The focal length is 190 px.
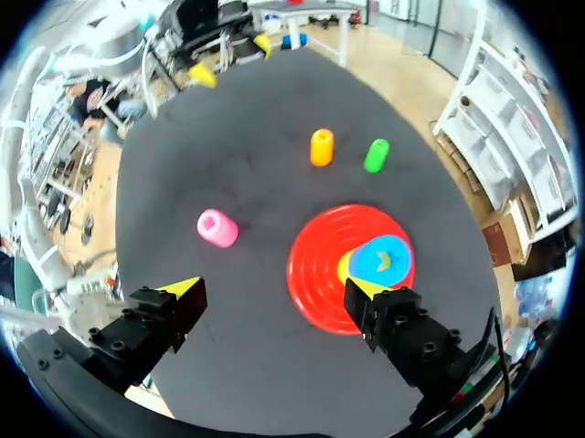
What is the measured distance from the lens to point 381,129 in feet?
0.994

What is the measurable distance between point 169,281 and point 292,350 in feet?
0.714

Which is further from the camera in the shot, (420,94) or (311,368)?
(420,94)

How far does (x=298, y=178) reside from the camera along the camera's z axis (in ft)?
0.958

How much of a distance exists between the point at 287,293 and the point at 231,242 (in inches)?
4.13

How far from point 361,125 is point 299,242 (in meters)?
0.248

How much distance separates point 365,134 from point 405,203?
5.56 inches

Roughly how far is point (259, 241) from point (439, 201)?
0.299 metres

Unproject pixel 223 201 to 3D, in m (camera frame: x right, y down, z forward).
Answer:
(-0.093, -0.020, 0.298)

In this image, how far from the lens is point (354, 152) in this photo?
29.4 cm

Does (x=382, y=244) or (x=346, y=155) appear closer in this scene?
(x=382, y=244)

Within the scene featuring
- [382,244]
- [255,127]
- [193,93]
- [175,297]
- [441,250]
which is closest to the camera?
[175,297]

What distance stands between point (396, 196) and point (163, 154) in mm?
471

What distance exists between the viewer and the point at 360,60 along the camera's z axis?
156.6cm

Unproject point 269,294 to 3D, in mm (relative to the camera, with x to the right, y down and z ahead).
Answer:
(-17, 107, 241)

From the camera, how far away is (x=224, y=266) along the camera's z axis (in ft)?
0.859

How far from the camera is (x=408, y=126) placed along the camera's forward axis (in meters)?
0.297

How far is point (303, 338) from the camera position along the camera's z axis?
8.40 inches

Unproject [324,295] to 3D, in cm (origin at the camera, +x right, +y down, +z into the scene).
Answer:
(5.0, 9.7, 21.1)

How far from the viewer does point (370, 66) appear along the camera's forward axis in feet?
4.941

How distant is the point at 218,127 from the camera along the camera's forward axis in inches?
14.24

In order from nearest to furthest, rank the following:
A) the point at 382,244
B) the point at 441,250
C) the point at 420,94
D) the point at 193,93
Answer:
the point at 382,244 → the point at 441,250 → the point at 193,93 → the point at 420,94

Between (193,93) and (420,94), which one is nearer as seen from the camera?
(193,93)
